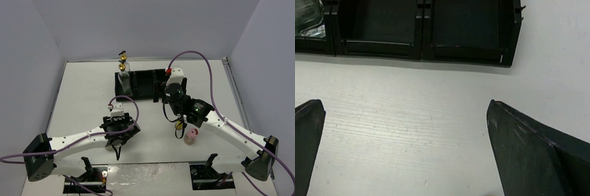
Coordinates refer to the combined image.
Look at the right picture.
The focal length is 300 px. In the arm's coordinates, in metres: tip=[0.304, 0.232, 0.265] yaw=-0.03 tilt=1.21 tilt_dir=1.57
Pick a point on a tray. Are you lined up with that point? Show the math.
Tray: at (467, 52)
Where the gripper would land if lowered vertically: (423, 149)
Offset right in the picture ≈ 0.062 m
Offset up in the picture ≈ 0.121 m
Picture right, in the arm's axes = (cos(yaw), sin(yaw)) = (cos(-0.03), sin(-0.03)) = (1.000, -0.030)
Picture up, in the arm's axes = (-sin(yaw), cos(yaw)) = (0.030, 1.000)
Move = offset right * picture right + offset up * picture up = 0.062 * (1.000, -0.030) + 0.121 * (0.030, 1.000) = (0.066, 0.119) m
New position = tip + move = (0.304, 0.232) + (0.066, 0.119) = (0.370, 0.351) m
Distance to move = sqrt(0.066^2 + 0.119^2) = 0.136 m
Lined up (within 0.02 m)? 0.136 >= 0.02, so no
